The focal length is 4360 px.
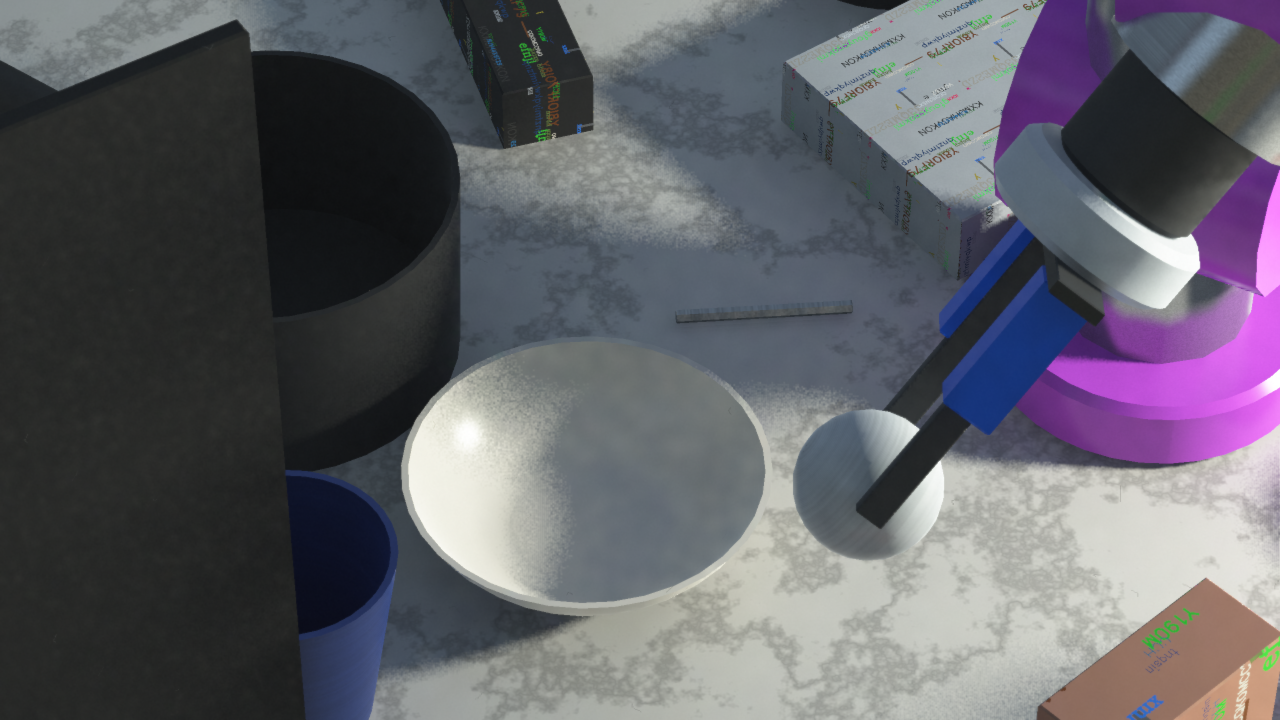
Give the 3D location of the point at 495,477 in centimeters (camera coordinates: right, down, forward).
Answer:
(-6.2, 5.0, 185.8)

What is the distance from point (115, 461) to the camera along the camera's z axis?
1442 millimetres

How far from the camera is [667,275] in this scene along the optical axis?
6.411ft

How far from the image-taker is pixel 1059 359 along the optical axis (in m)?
1.869

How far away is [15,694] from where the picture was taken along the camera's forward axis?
1.488 metres

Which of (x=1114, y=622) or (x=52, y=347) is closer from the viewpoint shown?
(x=52, y=347)

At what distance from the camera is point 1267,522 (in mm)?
1850

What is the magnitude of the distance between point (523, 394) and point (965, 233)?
0.216 m

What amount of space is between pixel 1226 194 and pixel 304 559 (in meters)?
0.402

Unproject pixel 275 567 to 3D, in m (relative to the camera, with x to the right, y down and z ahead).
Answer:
(-0.127, 0.073, 1.524)

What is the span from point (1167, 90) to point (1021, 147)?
0.058 meters

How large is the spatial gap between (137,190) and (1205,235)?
0.567 m

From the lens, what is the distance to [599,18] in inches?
81.73

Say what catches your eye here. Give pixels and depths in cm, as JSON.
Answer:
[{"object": "bowl", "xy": [586, 474], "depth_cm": 186.3}]

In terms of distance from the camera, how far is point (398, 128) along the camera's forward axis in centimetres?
191.5

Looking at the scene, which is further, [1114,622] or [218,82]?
[1114,622]

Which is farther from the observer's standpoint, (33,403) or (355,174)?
(355,174)

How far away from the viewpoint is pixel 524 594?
5.925 ft
